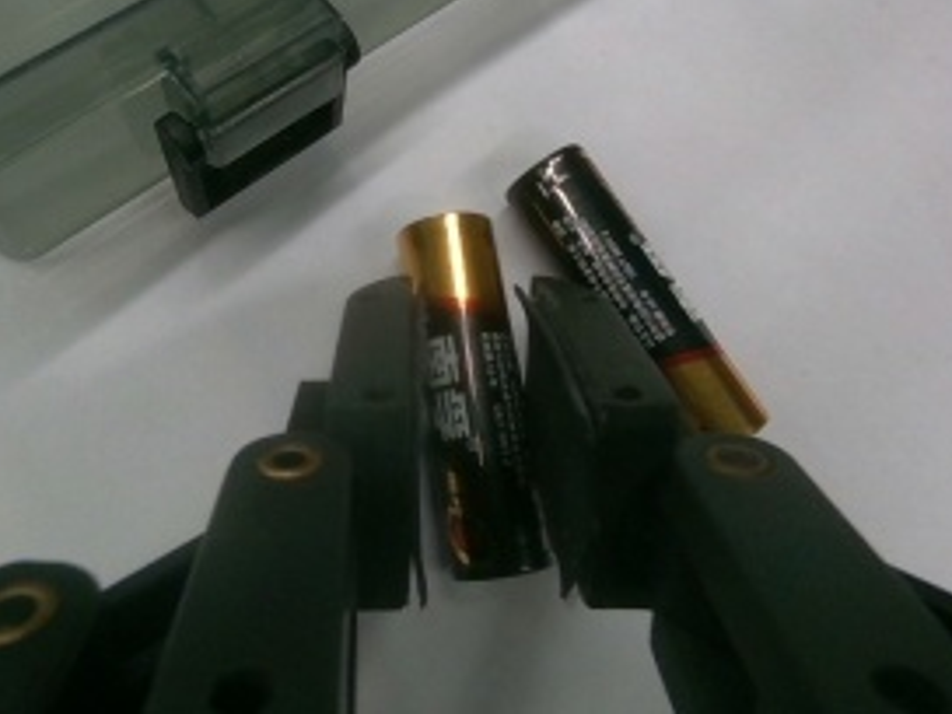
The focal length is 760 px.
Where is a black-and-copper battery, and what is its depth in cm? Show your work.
Pixel: (565, 201)
Endpoints: (538, 167), (759, 429)
Size in the image = sqrt((759 - 538)^2 + (429 - 167)^2) = 343 px
Real size ≈ 4.9 cm
Distance from the camera = focal length * real size / size in the image = 760 * 4.9 / 343 = 10.9 cm
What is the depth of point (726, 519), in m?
0.06
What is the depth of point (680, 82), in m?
0.14
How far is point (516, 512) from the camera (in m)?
0.09
